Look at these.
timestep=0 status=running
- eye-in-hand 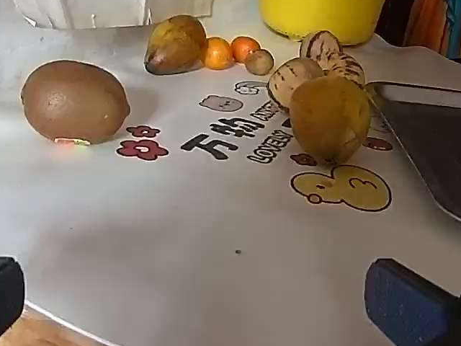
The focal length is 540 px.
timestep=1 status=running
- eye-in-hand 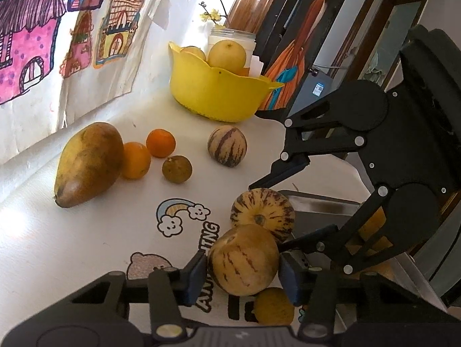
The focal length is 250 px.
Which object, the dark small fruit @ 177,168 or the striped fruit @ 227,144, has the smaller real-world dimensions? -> dark small fruit
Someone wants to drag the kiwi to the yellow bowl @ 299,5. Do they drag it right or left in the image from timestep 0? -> right
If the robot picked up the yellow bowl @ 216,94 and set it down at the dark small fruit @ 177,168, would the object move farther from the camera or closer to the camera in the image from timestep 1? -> closer
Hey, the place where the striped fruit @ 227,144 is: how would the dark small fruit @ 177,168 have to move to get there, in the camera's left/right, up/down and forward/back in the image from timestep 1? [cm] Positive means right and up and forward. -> [+4.3, +3.6, +6.2]
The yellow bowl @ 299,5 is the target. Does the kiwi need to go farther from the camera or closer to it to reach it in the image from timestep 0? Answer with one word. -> farther
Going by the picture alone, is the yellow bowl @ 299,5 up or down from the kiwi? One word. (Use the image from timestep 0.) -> up
